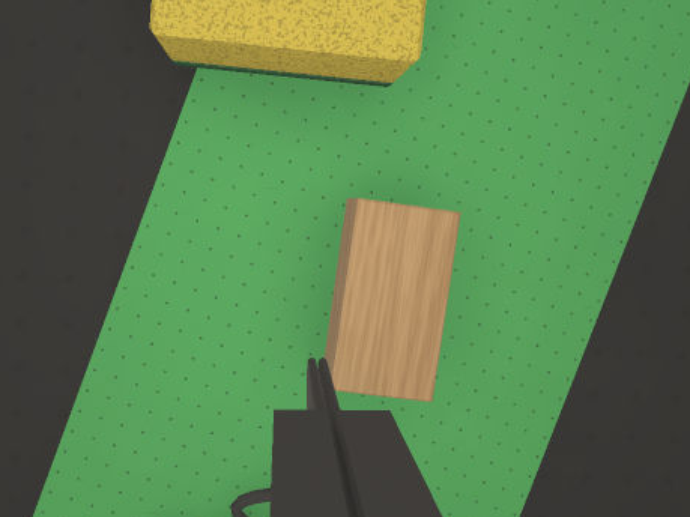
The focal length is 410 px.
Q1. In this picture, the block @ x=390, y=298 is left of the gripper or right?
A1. right

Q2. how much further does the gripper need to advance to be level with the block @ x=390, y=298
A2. 2.0 cm

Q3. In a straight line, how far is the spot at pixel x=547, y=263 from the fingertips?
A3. 12.8 cm

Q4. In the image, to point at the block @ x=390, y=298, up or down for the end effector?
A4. up

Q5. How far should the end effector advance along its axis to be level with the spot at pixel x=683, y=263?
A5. 5.1 cm

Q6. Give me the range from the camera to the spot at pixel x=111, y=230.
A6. 18.6 cm

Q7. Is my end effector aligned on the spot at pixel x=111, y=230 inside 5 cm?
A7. no

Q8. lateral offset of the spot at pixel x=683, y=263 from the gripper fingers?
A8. 18.0 cm right

